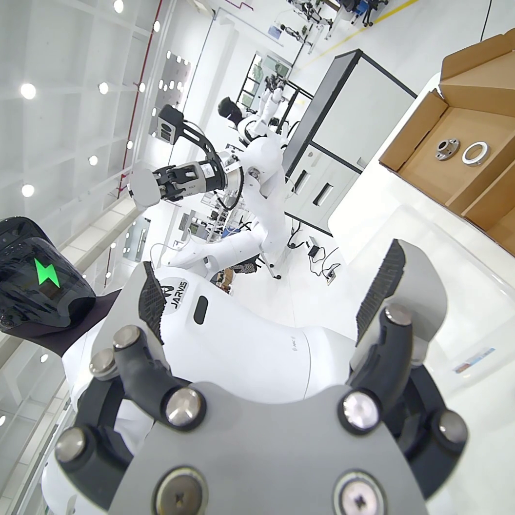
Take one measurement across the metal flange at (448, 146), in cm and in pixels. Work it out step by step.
True size ≈ 5.7 cm
Edge pixels: (437, 158), (456, 139)
Size in the image = √((456 − 437)² + (158 − 139)²) = 27 px
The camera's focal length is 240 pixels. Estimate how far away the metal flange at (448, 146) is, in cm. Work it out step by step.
Depth = focal length × true size / size in the image = 240 × 5.7 / 27 = 50.7 cm
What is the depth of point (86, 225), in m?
4.396
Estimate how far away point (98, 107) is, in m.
3.682
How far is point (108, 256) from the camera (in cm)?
493.0
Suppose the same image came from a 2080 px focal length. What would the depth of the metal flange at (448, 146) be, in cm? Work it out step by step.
Depth = focal length × true size / size in the image = 2080 × 5.7 / 27 = 439.1 cm
